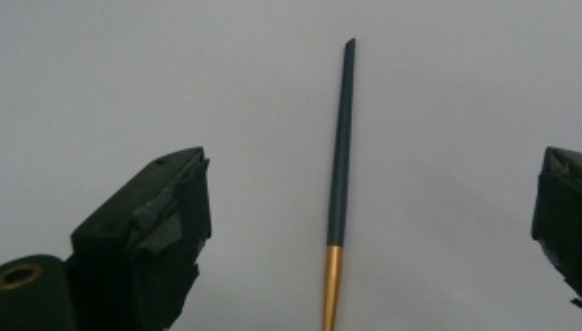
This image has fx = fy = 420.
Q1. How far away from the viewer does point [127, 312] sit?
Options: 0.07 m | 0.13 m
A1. 0.07 m

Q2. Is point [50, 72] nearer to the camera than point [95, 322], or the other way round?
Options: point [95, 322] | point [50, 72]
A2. point [95, 322]

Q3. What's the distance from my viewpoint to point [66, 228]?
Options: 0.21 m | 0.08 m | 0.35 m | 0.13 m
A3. 0.21 m

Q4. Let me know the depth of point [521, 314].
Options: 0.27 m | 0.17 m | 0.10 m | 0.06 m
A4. 0.17 m

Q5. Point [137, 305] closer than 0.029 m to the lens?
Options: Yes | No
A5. No

